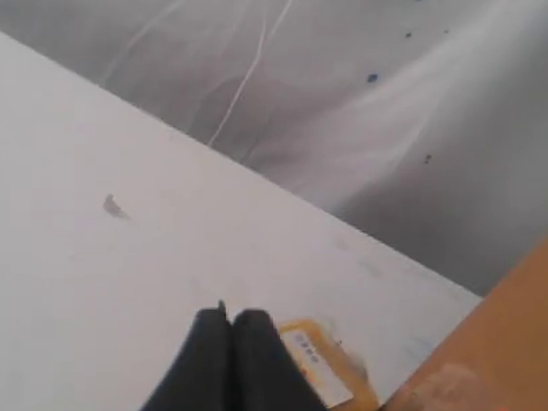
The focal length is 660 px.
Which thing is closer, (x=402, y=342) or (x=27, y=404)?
(x=27, y=404)

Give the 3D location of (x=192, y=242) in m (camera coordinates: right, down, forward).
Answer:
(-0.072, 0.033, 0.589)

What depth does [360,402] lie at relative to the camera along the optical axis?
454 millimetres

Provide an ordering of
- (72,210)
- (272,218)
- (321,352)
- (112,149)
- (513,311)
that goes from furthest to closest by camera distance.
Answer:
(272,218), (112,149), (72,210), (321,352), (513,311)

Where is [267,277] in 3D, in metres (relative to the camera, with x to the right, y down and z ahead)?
(-0.006, 0.066, 0.614)

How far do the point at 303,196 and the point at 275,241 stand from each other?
0.709ft

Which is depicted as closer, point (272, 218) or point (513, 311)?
point (513, 311)

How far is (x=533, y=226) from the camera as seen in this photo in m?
0.874

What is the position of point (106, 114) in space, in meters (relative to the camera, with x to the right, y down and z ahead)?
(-0.178, -0.097, 0.694)

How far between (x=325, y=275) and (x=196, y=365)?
595 mm

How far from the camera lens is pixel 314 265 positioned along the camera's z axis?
2.253ft

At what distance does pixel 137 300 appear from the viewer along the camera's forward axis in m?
0.485

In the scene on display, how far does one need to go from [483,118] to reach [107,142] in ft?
1.477

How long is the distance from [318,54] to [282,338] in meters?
0.437

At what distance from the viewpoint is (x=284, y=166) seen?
2.854 feet

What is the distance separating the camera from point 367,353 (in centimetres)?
61.0

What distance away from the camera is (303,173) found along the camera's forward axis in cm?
87.2

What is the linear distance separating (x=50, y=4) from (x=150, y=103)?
0.547 ft

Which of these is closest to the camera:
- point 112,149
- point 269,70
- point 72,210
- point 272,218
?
point 72,210

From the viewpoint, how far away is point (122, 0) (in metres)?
0.770

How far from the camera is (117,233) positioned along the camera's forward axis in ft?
1.758

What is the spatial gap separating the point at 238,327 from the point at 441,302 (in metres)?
0.723
